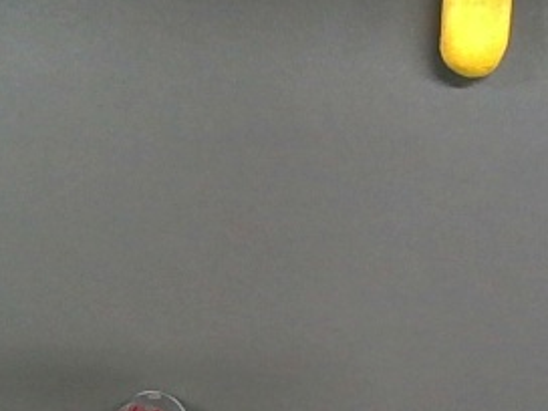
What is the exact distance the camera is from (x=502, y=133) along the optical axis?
1.828ft

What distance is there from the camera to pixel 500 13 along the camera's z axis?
1.664 ft

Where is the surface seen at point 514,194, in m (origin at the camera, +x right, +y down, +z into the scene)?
(0.177, -0.008, 0.559)

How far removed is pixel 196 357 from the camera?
1.934ft

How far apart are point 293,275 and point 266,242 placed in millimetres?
31

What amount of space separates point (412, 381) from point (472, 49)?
0.246 meters

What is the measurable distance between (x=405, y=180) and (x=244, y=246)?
12.8 cm

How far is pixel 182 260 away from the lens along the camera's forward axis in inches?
23.04

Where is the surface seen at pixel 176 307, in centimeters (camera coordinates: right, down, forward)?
(-7.2, 7.7, 58.8)

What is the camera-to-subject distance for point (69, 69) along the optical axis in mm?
583

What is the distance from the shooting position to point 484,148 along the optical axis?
0.559 m

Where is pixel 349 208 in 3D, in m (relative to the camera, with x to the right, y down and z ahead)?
(0.056, 0.003, 0.571)

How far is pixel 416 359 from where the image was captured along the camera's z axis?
0.574 m

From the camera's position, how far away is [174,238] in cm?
58.5

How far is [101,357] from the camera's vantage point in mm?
597

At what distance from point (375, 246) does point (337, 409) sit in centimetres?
12.9

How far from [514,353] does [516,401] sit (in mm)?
38

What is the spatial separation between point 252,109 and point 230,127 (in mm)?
21
